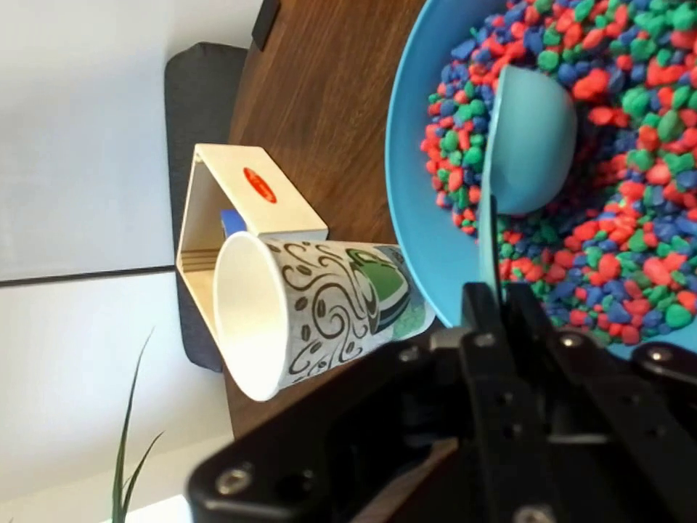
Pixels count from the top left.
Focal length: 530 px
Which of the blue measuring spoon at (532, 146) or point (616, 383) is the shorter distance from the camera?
point (616, 383)
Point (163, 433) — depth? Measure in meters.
1.737
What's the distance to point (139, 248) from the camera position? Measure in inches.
65.5
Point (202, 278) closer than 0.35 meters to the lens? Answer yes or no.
No
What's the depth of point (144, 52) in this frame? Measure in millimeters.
1622
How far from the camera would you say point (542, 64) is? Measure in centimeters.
19.9
